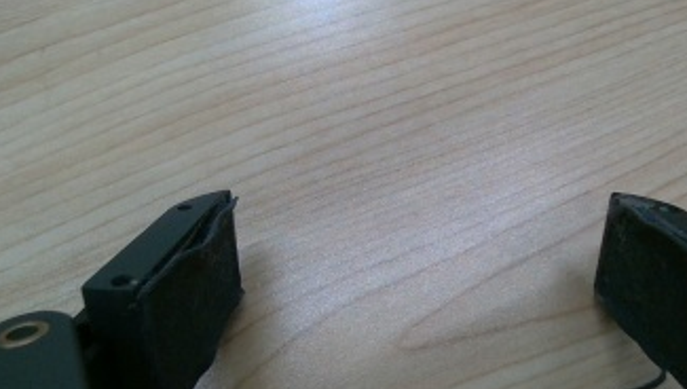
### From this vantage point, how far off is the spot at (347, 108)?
128 mm

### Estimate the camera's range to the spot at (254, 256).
109 mm

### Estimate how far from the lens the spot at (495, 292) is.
101 mm

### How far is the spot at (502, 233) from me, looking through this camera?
107 mm

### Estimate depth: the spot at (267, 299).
104 mm

